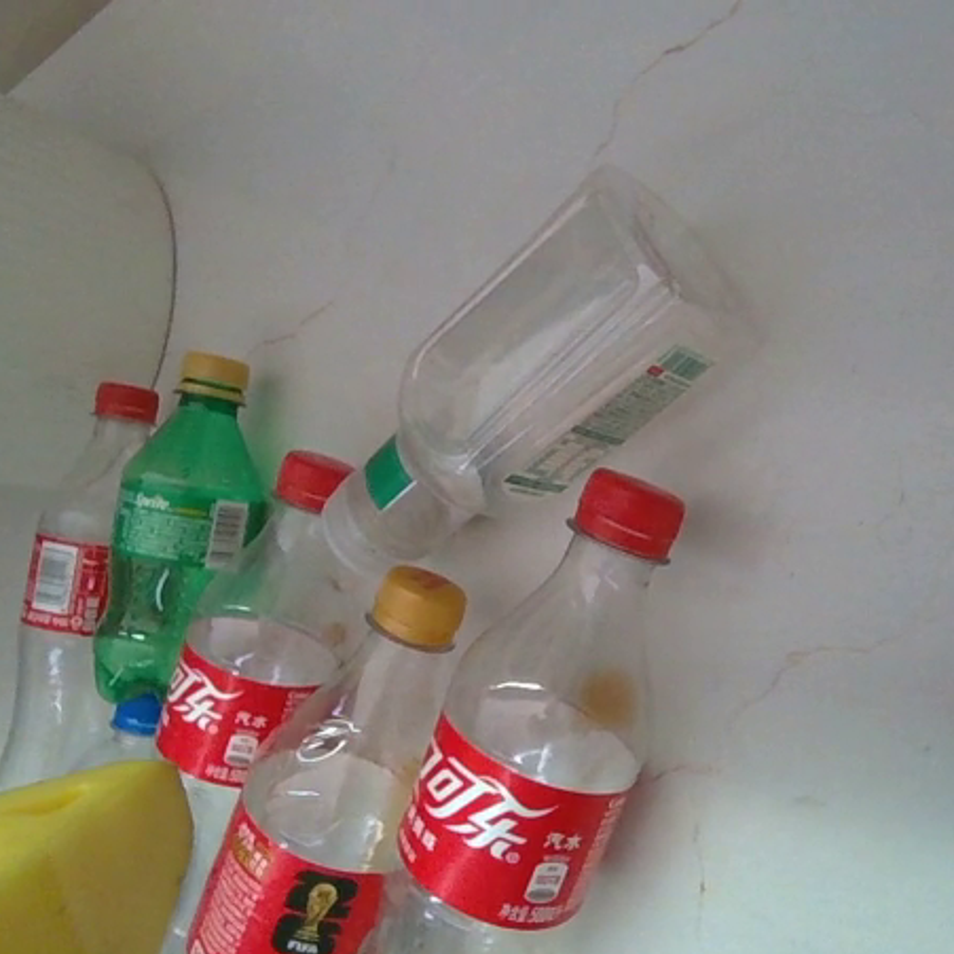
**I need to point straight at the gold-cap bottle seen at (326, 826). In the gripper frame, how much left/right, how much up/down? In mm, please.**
80 to the left, then 140 down

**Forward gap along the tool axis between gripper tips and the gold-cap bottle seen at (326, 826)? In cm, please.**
12.3

